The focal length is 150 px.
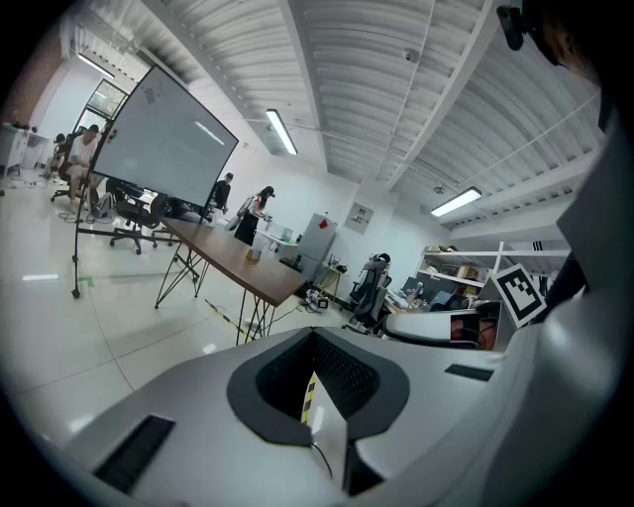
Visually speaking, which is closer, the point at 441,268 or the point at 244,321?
the point at 244,321

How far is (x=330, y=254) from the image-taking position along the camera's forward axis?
129.88 inches

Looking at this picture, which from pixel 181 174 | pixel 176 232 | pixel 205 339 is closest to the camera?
pixel 176 232

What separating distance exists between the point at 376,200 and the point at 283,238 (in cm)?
228.5

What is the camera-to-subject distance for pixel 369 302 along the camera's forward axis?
184.0cm

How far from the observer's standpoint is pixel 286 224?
12.086 ft

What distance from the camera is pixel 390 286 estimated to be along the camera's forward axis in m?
3.221

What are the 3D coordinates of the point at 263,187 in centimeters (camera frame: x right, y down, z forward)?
(-140.2, -172.9, 382.9)

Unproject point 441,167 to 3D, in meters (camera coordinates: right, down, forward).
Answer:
(2.115, -1.376, 1.855)

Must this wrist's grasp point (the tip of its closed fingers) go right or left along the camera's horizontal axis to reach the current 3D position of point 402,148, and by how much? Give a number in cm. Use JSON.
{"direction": "right", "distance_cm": 144.7}

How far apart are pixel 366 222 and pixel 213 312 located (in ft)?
10.446

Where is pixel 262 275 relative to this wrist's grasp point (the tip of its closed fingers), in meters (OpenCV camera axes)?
(-0.289, 0.084, 0.668)

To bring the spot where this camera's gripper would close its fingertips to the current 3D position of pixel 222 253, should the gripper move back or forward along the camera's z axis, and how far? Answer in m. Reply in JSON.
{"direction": "forward", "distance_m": 0.681}

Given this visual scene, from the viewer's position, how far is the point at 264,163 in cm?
387.4

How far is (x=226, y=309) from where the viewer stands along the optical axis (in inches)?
54.60

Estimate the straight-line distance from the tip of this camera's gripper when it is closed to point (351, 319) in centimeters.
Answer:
281.9

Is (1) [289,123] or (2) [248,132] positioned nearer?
(1) [289,123]

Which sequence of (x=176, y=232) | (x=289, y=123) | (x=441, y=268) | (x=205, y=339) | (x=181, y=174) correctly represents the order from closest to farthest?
(x=176, y=232) → (x=205, y=339) → (x=181, y=174) → (x=289, y=123) → (x=441, y=268)

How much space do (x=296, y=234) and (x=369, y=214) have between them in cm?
177.1

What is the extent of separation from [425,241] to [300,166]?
3769mm

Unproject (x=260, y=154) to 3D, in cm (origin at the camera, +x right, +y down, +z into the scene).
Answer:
(-161.6, -286.6, 390.7)

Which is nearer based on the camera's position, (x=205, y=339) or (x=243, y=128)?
(x=205, y=339)

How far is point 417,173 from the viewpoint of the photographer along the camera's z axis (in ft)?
7.740

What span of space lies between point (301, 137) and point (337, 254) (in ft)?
9.024

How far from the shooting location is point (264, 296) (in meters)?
0.595

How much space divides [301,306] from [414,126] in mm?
3175

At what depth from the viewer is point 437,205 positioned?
9.520 feet
